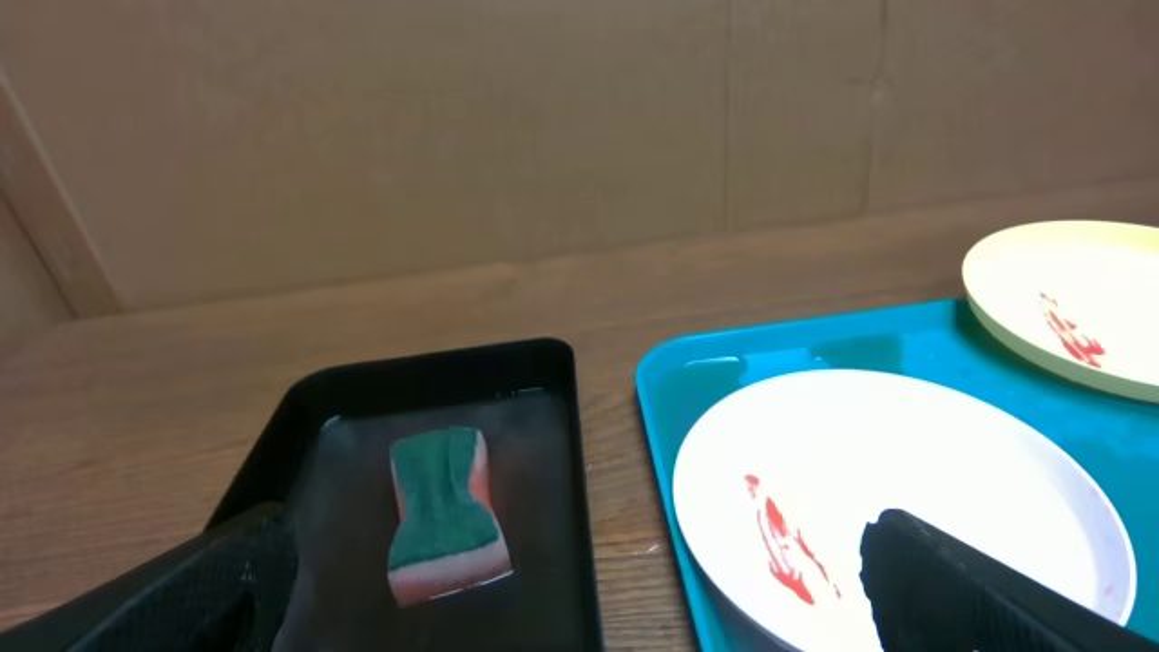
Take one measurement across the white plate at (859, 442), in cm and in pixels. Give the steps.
Real size ~ 18.5 cm
Edge pixels: (681, 528), (1093, 482)
Size in the image = sqrt((1093 - 681)**2 + (528 - 482)**2) = 415 px
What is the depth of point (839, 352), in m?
0.406
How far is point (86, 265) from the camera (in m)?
0.611
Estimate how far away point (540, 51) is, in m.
0.526
